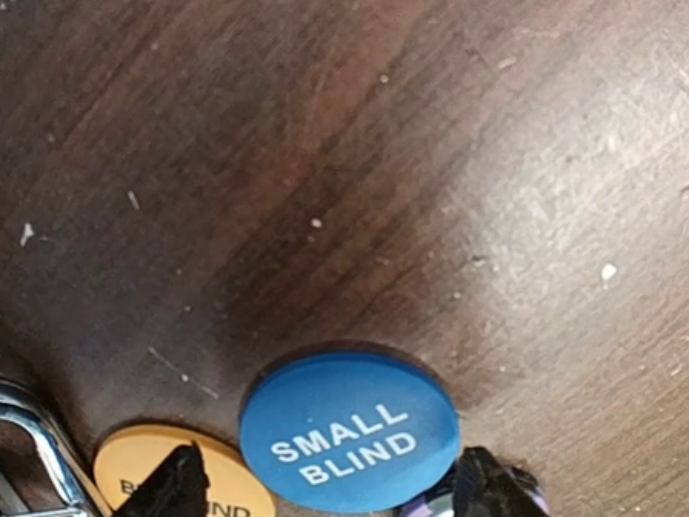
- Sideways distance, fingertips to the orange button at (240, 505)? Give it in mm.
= left by 22
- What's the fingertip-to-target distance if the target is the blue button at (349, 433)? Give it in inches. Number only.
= 0.4
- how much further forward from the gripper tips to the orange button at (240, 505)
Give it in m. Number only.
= 0.010
